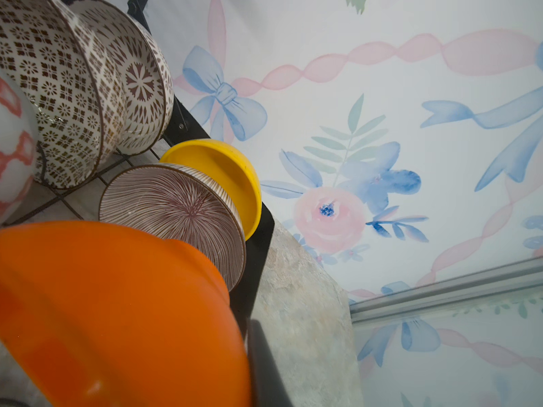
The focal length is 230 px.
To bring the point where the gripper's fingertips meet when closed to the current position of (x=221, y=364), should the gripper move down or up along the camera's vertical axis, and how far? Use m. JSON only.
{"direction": "up", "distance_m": 0.016}

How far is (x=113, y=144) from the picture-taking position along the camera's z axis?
0.139 metres

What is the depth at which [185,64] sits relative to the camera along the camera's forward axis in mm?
314

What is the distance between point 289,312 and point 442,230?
11.30 inches

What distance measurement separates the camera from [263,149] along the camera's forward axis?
1.237 ft

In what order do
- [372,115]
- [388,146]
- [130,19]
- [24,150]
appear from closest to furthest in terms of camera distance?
[24,150]
[130,19]
[372,115]
[388,146]

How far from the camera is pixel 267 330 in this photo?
0.294 metres

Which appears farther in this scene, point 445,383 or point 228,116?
point 445,383

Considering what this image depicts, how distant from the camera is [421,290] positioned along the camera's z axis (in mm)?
498

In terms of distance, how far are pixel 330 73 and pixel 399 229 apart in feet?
0.908

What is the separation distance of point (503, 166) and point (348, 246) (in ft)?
0.761

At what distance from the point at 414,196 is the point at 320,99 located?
0.210 metres

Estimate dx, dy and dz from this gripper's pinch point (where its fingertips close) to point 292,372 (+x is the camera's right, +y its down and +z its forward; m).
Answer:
(0.041, 0.150, 0.204)

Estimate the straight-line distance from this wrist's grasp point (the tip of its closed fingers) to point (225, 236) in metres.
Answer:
0.102

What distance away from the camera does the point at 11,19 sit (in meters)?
0.120

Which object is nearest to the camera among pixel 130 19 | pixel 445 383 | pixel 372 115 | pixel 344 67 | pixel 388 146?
pixel 130 19

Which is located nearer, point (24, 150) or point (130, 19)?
point (24, 150)

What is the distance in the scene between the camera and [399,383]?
0.444m

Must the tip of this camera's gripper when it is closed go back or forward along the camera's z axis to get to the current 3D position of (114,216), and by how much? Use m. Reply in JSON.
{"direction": "forward", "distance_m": 0.068}

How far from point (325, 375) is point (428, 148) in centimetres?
33.7

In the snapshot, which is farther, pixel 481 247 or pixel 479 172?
pixel 481 247

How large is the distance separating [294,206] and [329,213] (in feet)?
0.210

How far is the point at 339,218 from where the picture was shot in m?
0.439

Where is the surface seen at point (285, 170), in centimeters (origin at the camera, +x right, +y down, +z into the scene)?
(2.0, -5.2, 39.5)

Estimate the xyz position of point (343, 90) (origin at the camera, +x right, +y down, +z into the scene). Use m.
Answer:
(0.092, -0.141, 0.323)

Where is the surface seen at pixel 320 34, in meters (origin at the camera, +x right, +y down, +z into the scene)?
(0.057, -0.193, 0.291)

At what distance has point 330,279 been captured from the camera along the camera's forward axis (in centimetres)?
50.6
